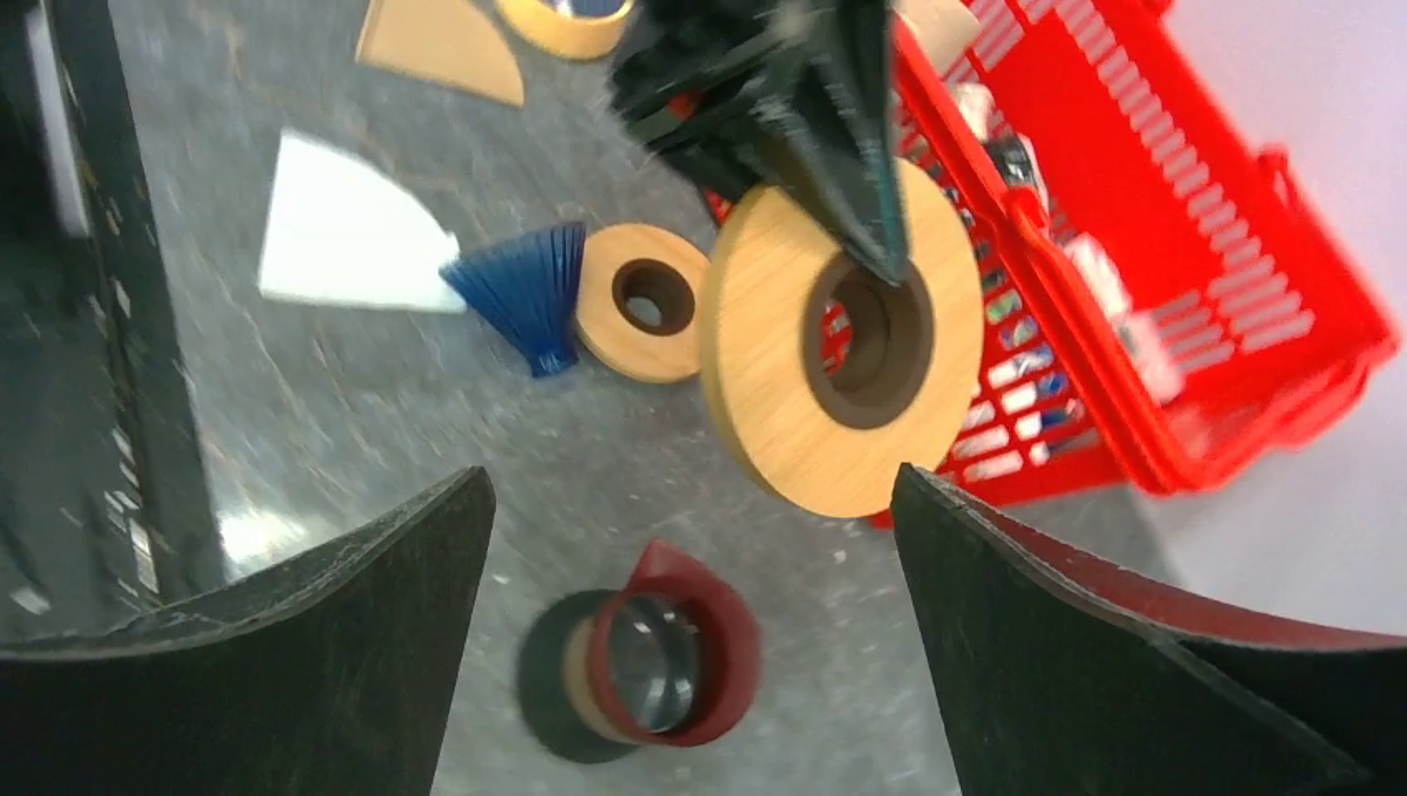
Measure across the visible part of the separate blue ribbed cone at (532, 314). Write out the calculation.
True size ≈ 8.3 cm
Endpoints: (509, 241), (551, 374)
Size in pixels = √((551 − 509)² + (374 − 241)²) = 139 px
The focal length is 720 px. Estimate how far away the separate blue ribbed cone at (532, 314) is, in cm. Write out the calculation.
Depth = focal length × true size / size in pixels = 720 × 8.3 / 139 = 43.0 cm
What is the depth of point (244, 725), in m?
0.068
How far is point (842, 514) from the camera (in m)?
0.233
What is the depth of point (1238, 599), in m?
0.623
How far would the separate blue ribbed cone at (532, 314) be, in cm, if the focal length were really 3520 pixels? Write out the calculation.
Depth = focal length × true size / size in pixels = 3520 × 8.3 / 139 = 210.2 cm
